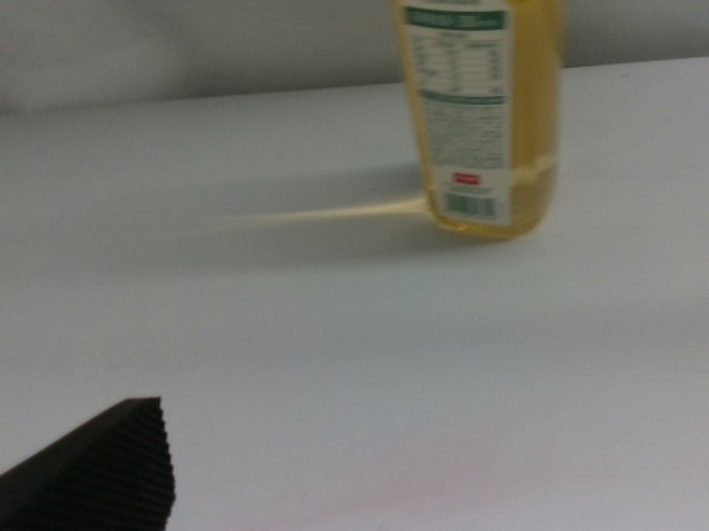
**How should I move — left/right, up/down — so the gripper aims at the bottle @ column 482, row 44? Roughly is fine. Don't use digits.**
Right two centimetres, up six centimetres.

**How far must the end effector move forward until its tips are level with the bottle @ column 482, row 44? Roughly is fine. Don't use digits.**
Sixteen centimetres.

